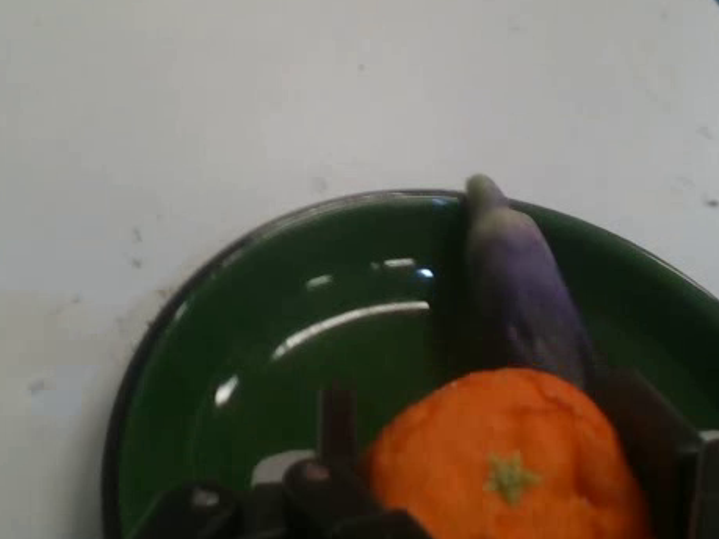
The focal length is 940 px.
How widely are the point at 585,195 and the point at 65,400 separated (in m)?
0.232

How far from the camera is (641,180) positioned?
0.423 meters

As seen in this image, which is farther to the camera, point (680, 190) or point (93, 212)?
point (680, 190)

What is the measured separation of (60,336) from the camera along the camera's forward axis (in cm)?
31.9

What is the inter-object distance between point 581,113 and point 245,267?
0.206 metres

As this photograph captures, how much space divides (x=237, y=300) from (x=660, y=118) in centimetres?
24.3

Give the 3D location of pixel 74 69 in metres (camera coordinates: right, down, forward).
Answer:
(-0.124, -0.087, 0.406)

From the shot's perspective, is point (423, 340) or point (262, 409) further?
point (423, 340)

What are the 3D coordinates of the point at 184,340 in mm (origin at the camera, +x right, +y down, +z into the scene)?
(-55, 22, 295)

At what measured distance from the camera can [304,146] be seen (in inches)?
15.76

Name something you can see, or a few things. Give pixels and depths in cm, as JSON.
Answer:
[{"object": "green plate", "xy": [276, 358], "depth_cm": 32.2}, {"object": "eggplant", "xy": [520, 290], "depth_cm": 30.7}, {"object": "tangerine", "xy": [511, 492], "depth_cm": 15.5}]

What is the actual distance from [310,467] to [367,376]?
190mm

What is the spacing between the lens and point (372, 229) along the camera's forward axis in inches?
13.41

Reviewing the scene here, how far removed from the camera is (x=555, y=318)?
301mm

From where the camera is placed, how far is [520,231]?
1.061 feet

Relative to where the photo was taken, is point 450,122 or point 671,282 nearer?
point 671,282

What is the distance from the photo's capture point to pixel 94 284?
0.335m

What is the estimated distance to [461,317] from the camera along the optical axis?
1.127ft
